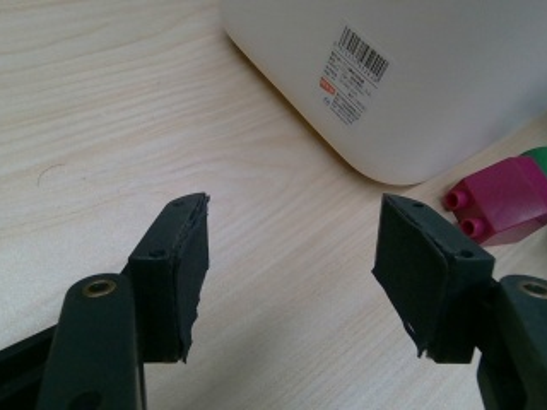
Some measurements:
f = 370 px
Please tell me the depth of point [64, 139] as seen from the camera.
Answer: ~0.163 m
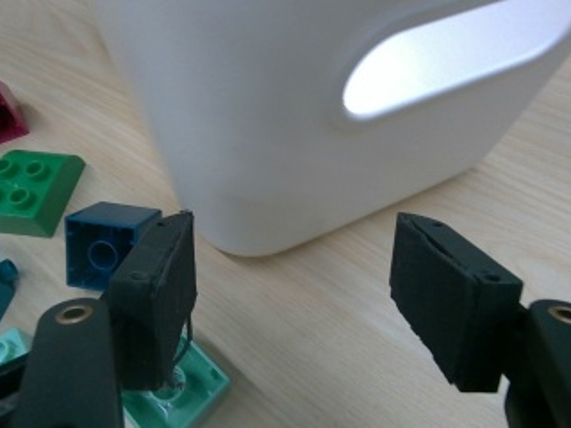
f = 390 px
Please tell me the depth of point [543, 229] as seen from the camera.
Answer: ~0.200 m
